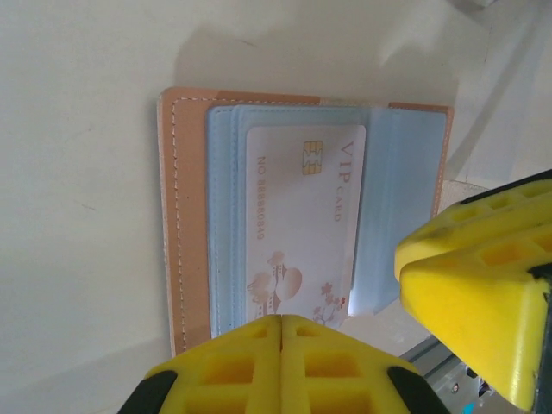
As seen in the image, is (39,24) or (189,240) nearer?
(39,24)

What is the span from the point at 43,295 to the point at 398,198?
0.139 m

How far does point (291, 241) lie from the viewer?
119 millimetres

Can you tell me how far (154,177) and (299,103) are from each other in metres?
0.055

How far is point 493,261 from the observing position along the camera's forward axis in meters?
0.092

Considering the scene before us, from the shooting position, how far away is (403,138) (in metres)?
0.150

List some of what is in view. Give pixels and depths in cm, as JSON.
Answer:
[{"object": "credit card", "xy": [302, 216], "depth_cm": 11.9}, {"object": "tan-pink leather card holder", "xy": [185, 216], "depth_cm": 9.8}]

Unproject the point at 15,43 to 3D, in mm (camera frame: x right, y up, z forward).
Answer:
(-54, 34, 70)

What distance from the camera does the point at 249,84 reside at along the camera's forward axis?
10.6 centimetres

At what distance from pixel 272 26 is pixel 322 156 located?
0.045 meters

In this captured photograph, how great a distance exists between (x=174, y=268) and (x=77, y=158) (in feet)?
0.131

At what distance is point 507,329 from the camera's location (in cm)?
7.9

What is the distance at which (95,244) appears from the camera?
3.50 inches

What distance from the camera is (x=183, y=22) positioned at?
0.090 metres

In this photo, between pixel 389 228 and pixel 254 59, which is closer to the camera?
pixel 254 59

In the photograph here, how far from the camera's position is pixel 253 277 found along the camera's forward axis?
0.113 metres

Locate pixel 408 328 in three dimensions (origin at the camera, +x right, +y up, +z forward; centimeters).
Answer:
(8.8, -8.1, 22.4)

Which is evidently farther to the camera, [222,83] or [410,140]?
[410,140]
